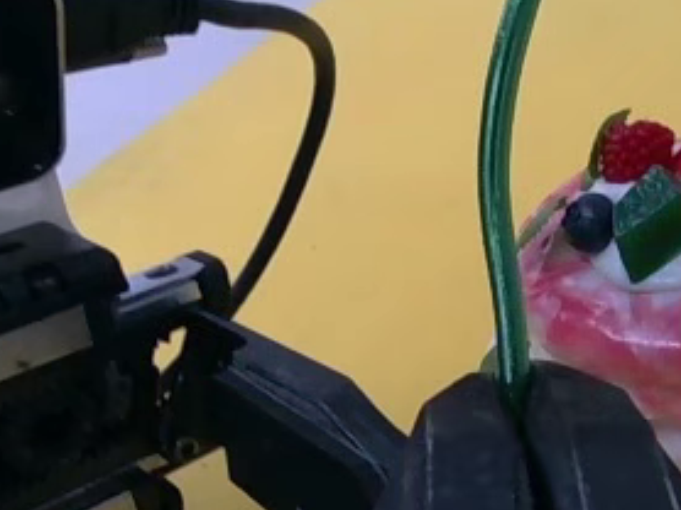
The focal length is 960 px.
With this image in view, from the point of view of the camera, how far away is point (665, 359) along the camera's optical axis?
22.0 centimetres

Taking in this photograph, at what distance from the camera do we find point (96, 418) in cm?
18.1

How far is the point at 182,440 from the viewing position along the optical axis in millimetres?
191

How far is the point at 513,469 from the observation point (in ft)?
0.237

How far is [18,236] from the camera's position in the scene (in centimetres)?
18.0

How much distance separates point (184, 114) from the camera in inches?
21.09

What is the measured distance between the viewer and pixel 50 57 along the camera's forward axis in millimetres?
163

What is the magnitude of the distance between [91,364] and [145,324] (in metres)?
0.012

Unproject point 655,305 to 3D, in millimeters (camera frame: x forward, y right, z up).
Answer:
(222, 75, -12)

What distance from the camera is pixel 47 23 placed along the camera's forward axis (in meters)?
0.159

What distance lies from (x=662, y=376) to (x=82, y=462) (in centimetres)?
13.1

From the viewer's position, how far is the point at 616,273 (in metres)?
0.229

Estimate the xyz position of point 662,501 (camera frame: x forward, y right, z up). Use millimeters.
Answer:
(69, 24, -18)

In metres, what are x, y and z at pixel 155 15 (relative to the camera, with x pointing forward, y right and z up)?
(0.176, -0.032, 0.042)
